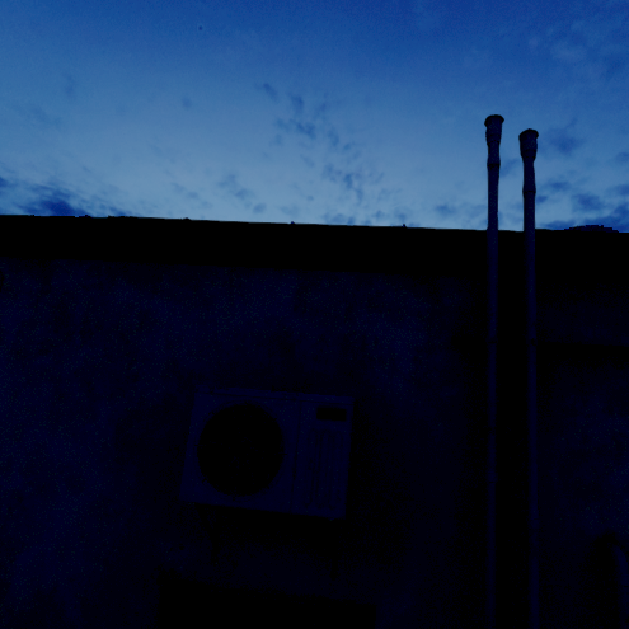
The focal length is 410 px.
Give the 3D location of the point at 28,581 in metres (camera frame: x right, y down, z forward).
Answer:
(-1.59, 1.50, 2.32)

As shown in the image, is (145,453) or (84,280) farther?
(84,280)

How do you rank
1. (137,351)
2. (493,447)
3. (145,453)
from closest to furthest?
(493,447), (145,453), (137,351)

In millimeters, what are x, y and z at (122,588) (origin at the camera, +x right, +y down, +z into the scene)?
(-1042, 1505, 2224)

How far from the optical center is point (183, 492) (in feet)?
6.19

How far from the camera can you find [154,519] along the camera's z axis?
2291mm

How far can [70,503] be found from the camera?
239cm

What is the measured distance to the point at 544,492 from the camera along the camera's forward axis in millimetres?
1997

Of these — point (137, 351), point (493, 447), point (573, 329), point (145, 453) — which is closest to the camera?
point (493, 447)

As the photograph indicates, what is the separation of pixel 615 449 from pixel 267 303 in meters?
2.07

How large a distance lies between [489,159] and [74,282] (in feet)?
8.88

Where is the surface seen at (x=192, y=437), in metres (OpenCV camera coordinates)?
(-0.57, 0.59, 1.95)

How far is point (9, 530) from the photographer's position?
241cm

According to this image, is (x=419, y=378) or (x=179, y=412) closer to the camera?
(x=419, y=378)

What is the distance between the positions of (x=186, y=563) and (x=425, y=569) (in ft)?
4.21

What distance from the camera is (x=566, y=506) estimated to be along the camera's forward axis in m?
1.96

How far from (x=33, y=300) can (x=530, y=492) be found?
10.4 ft

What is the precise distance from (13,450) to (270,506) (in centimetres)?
176

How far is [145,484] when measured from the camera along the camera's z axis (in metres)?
2.35

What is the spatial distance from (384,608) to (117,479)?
163cm

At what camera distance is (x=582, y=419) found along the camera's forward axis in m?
2.05

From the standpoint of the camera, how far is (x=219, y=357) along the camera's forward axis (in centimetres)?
247

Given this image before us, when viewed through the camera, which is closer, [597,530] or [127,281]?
[597,530]
